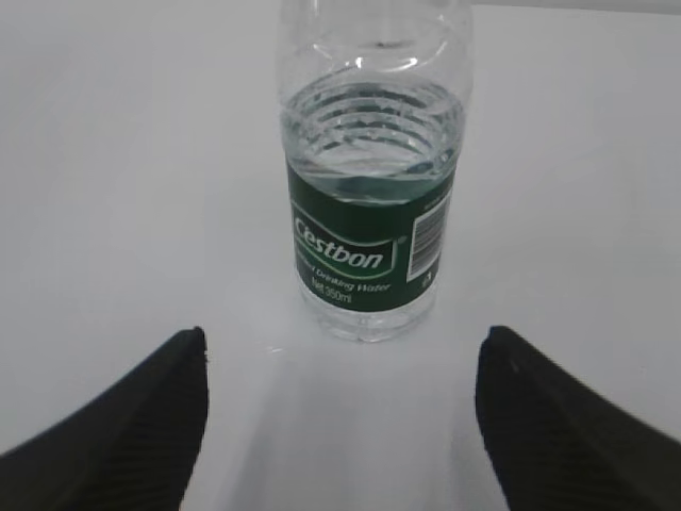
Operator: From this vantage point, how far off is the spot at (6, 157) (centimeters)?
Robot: 31.1 cm.
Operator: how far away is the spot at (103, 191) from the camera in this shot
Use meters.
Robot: 0.287 m.
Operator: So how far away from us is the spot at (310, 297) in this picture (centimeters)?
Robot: 20.4 cm.
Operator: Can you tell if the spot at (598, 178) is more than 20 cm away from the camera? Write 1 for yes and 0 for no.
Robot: 1
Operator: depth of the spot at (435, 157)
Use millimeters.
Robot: 156 mm.
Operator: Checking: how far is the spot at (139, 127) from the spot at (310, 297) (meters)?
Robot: 0.194 m.
